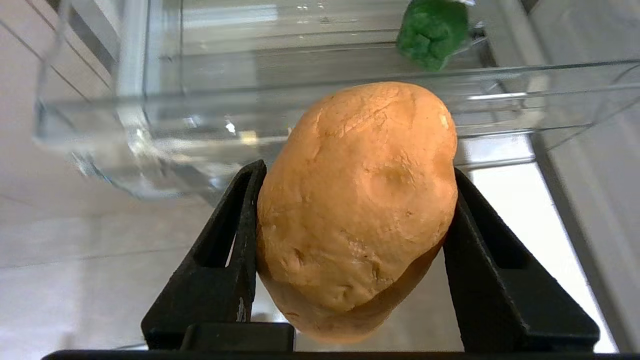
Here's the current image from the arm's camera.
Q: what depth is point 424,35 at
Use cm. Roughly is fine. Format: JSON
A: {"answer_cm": 36}
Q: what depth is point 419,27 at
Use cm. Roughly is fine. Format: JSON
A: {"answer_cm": 35}
